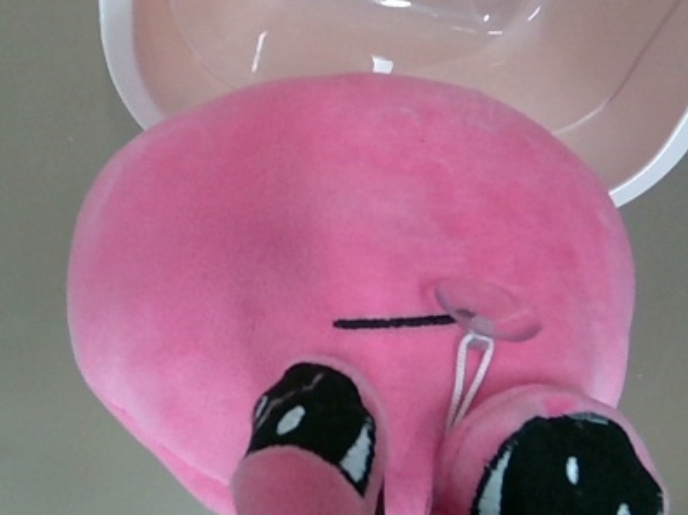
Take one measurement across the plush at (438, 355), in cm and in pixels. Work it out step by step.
Actual span ≈ 15.7 cm
Opposite edges: (93, 388), (628, 338)
Apparent span = √((628 − 93)² + (388 − 338)²) = 537 px
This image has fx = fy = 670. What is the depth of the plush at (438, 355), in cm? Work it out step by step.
Distance from the camera = focal length × actual span ÷ apparent span = 670 × 15.7 ÷ 537 = 19.6 cm
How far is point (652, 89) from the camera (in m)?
0.287
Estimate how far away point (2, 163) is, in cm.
43.8
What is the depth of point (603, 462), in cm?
14.7
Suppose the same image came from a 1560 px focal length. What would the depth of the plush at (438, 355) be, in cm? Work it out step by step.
Distance from the camera = focal length × actual span ÷ apparent span = 1560 × 15.7 ÷ 537 = 45.6 cm
